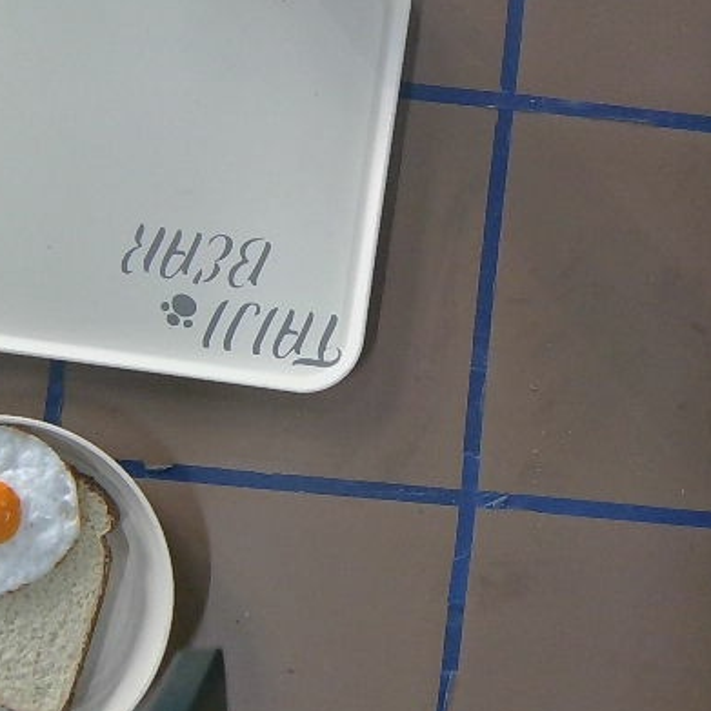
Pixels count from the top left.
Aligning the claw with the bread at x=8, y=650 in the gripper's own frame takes 23.8 cm to the left and 13.1 cm down.
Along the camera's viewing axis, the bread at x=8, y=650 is 46.4 cm out.
